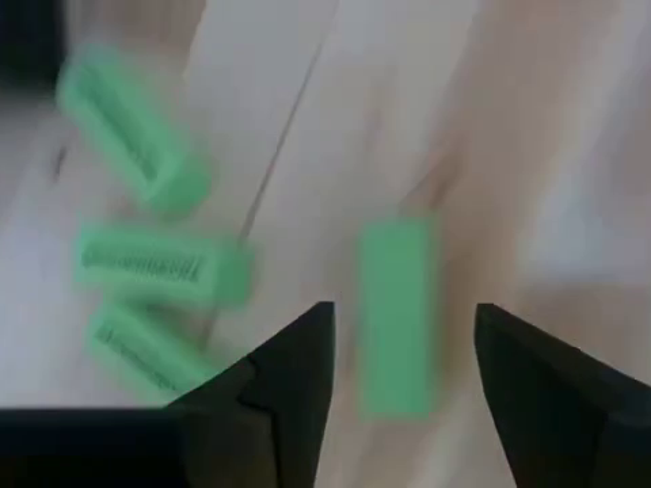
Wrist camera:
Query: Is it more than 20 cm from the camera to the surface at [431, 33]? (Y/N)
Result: N.
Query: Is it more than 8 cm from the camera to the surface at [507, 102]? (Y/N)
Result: Y.
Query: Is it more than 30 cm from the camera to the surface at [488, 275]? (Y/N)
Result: N.
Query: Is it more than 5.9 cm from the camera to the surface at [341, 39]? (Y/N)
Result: Y.
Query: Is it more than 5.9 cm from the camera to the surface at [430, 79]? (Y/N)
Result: Y.
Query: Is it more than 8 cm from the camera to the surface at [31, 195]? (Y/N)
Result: Y.
